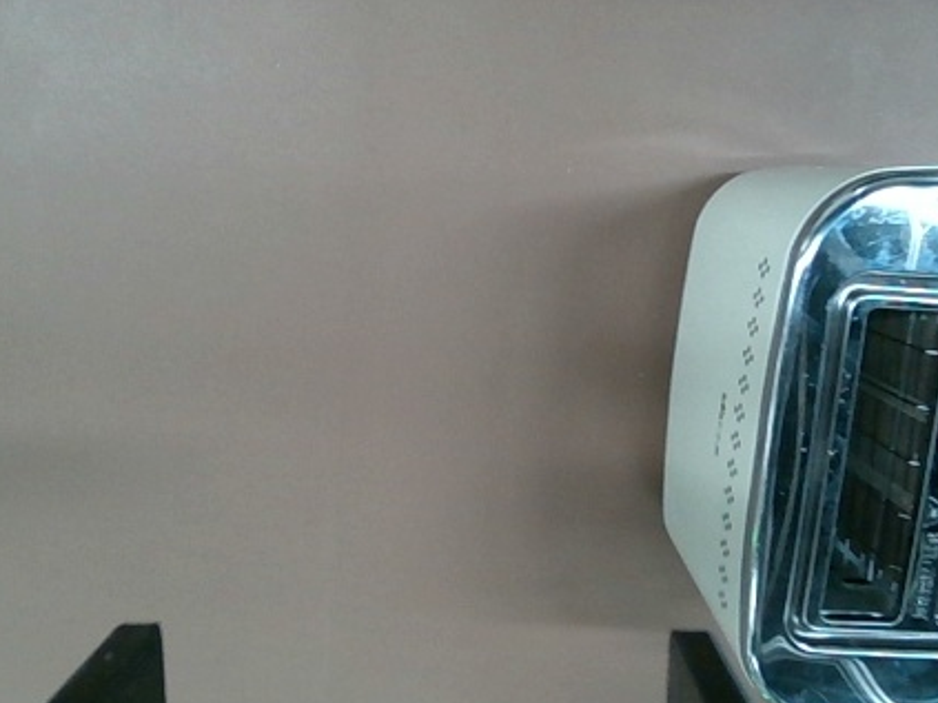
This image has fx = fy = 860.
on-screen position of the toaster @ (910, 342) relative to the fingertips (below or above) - Above.
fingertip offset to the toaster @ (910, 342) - 19 centimeters right, 3 centimeters up and 20 centimeters forward.
